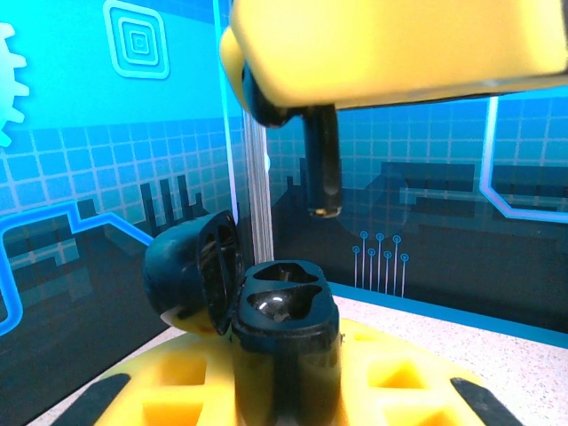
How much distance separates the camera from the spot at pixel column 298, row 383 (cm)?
Depth: 5.8 cm.
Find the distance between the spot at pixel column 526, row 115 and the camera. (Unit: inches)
Its depth is about 22.4 in.
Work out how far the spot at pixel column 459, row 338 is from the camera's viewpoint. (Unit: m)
Roughly 0.609 m.
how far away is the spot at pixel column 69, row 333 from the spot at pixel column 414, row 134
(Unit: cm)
About 69.1 cm.
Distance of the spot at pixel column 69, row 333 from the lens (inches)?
The spot at pixel column 69, row 333 sits about 20.9 in away.
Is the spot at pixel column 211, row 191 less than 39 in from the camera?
Yes.
